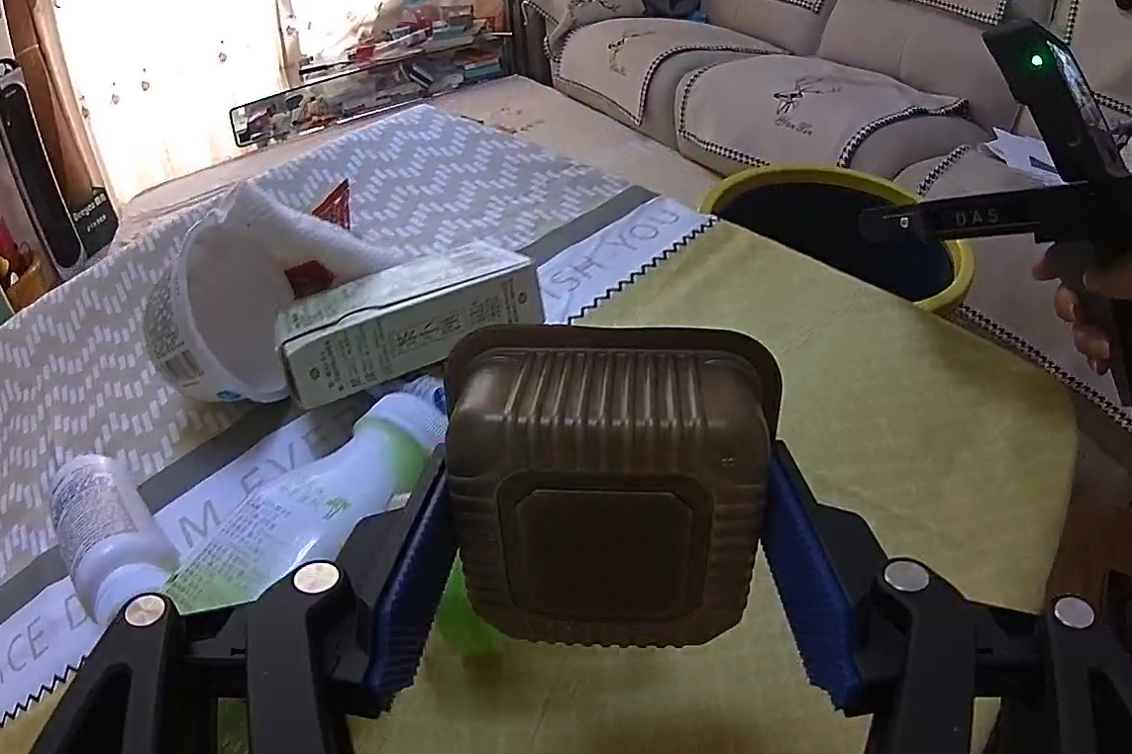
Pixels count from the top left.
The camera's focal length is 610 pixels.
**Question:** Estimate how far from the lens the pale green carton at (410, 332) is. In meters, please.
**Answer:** around 0.258 m

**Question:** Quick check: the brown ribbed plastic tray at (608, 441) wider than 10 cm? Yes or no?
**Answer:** no

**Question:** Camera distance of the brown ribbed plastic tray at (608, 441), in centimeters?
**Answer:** around 10.0 cm

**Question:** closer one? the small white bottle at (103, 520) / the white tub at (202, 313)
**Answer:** the small white bottle

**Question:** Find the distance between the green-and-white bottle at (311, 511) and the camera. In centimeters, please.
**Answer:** around 17.8 cm

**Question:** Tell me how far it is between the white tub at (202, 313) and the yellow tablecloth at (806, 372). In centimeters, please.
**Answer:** around 29.2 cm

